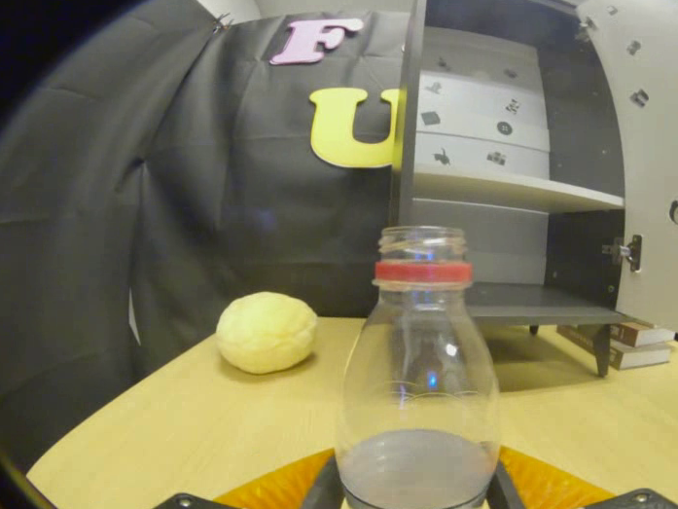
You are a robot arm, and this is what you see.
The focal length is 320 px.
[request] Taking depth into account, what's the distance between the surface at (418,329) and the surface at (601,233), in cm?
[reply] 52.3
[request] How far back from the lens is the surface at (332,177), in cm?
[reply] 79.9
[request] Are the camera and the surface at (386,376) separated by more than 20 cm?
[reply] No
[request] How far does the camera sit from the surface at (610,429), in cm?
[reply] 21.1
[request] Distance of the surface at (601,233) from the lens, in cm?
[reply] 39.4
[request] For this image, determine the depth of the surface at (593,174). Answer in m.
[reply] 0.430
